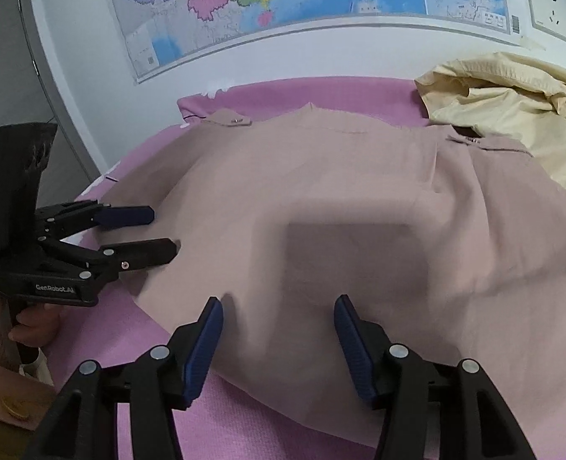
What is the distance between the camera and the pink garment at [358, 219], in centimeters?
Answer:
Roughly 13.9 centimeters from the viewpoint.
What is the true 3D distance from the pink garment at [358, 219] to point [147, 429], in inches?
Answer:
Around 5.2 inches.
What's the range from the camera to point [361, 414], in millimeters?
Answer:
The camera is 77 millimeters from point [361, 414].
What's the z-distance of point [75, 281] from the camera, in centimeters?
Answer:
About 9.3 centimeters.
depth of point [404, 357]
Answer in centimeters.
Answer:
Around 6.4 centimeters.
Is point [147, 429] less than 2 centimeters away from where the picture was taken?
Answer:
Nope.
